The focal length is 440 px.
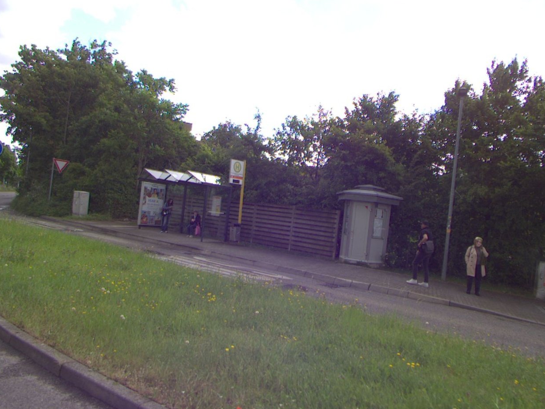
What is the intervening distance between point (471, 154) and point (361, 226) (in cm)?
440

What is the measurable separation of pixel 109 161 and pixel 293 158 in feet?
40.1

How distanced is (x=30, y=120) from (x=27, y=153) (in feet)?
25.6

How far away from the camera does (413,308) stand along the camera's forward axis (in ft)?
30.4

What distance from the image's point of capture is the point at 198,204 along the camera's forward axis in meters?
21.3

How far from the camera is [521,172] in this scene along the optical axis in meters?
13.4

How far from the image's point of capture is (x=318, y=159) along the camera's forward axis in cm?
1949

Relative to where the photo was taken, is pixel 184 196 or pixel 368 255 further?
pixel 184 196

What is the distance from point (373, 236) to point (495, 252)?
15.0ft

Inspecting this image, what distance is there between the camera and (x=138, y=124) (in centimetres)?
2360

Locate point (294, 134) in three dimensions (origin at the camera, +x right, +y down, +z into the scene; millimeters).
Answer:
(1012, -3069, 20001)

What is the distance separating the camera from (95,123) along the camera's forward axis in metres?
31.8

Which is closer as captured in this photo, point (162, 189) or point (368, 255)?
point (368, 255)

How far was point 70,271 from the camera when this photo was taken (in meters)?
7.20

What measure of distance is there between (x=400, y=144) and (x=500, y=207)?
15.2ft

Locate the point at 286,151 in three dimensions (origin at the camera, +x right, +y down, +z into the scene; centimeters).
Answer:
(65, -233, 2005)

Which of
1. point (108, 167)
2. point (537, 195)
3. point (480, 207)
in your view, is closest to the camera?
point (537, 195)

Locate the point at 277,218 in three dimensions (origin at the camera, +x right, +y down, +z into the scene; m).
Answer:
(0.23, 0.57, 18.10)

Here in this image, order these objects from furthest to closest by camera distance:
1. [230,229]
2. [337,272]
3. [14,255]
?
[230,229] > [337,272] > [14,255]

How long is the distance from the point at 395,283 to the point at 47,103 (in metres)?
34.9

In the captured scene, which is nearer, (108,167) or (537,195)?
(537,195)

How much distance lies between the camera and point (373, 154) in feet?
54.8

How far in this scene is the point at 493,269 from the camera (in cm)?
1561
